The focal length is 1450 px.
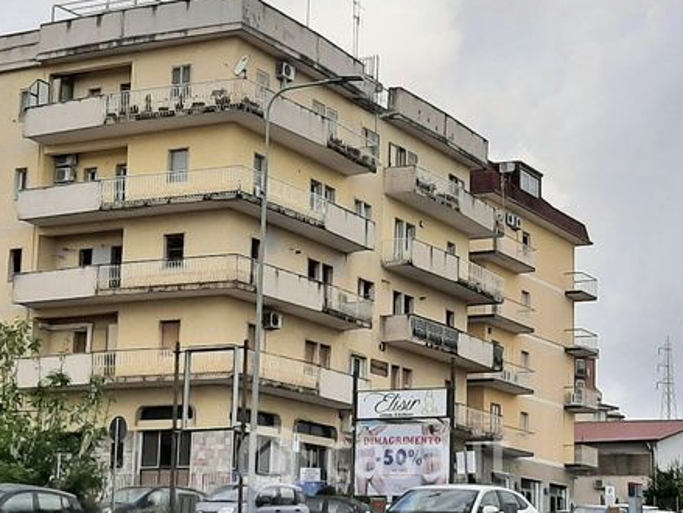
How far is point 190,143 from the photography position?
4988 cm

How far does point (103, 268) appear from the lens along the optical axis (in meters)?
49.7

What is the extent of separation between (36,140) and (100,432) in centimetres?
1278

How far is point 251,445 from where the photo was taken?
37.8 metres

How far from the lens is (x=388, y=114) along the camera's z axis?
58166 mm

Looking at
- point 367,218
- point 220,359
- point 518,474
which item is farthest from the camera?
point 518,474

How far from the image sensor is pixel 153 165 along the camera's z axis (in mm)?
50432

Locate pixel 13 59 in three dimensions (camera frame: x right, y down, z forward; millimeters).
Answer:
(-12146, -7281, 53999)

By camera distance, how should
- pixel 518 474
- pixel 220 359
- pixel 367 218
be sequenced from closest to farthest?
pixel 220 359 < pixel 367 218 < pixel 518 474

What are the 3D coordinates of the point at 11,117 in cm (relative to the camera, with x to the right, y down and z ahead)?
(-1220, -515, 5397)

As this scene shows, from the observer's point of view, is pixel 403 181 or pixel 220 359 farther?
pixel 403 181

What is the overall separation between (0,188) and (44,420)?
12.9 m

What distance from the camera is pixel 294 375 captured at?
50.2m

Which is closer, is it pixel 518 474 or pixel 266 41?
pixel 266 41

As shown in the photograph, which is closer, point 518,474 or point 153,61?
point 153,61

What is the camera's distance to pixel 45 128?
51.4 meters

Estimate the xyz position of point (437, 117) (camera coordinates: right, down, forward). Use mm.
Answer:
(4165, -6010, 62528)

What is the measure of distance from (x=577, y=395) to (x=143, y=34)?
35.2 metres

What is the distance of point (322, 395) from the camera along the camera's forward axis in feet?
168

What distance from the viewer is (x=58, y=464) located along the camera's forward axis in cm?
3806

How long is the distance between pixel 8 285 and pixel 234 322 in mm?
9448

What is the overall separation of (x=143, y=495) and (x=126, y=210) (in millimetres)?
17340

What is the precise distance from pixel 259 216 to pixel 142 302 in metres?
4.98
